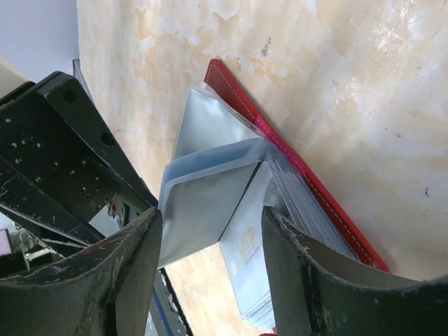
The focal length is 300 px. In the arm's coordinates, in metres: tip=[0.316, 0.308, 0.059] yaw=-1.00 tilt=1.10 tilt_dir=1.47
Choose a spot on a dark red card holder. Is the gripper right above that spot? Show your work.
Dark red card holder: pixel (220, 80)
Where the gripper would land: (259, 199)
Gap right in the image ≈ -0.053 m
Gap up in the image ≈ 0.062 m
Image right, in the arm's axes = (cos(yaw), sin(yaw)) = (cos(-1.00), sin(-1.00)) = (0.540, -0.841)
Image up, in the arm's axes = (-sin(yaw), cos(yaw)) = (0.841, 0.540)
Move = gap right * image right + gap up * image up = -0.053 * (0.540, -0.841) + 0.062 * (0.841, 0.540) = (0.024, 0.078) m
Target = tip + move = (0.316, 0.308) + (0.024, 0.078) = (0.340, 0.386) m
Length of the move = sqrt(0.024^2 + 0.078^2) = 0.082 m
Lined up (within 0.02 m)? 0.082 >= 0.02, so no
